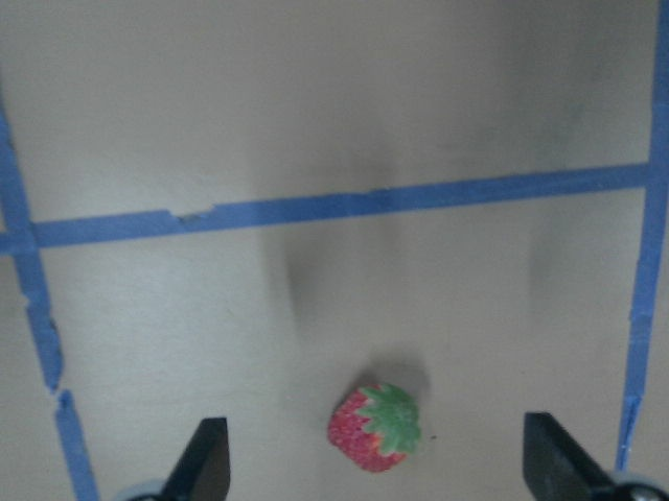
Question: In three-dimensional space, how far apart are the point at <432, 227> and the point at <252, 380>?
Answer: 9.7 cm

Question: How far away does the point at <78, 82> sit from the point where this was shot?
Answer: 16.6 cm

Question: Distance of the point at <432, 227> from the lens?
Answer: 19.1 cm

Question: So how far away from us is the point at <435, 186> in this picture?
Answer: 18.7 cm

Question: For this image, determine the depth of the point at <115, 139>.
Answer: 17.2 cm

